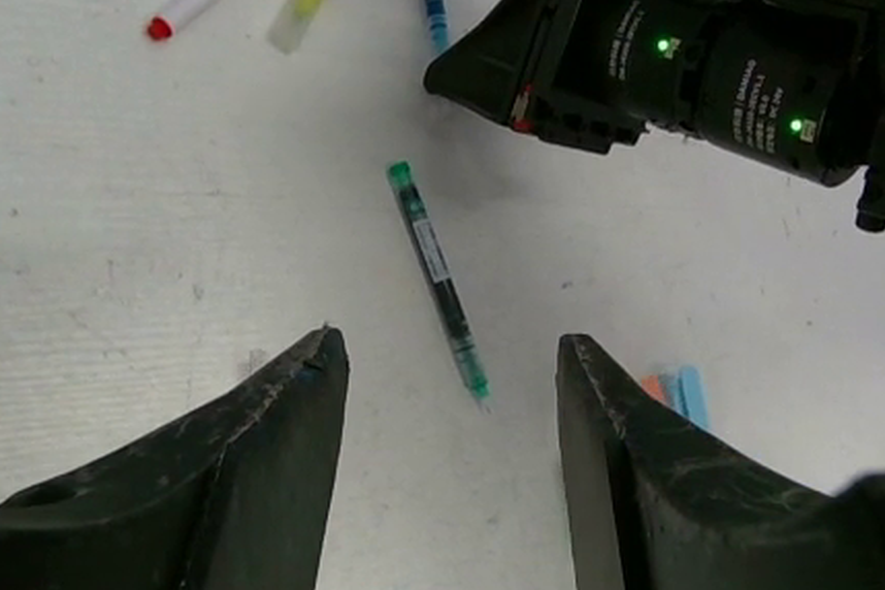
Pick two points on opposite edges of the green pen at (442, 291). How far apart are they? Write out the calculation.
True size ~ 11.7 cm
Edges: (396, 163), (482, 399)
Apparent size = sqrt((482 - 396)**2 + (399 - 163)**2) = 251 px
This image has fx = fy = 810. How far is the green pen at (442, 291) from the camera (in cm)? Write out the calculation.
Depth = focal length * true size / apparent size = 810 * 11.7 / 251 = 37.8 cm
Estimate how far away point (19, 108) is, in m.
0.293
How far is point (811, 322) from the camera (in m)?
0.558
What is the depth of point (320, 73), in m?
0.375
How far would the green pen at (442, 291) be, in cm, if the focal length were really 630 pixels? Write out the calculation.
Depth = focal length * true size / apparent size = 630 * 11.7 / 251 = 29.4 cm
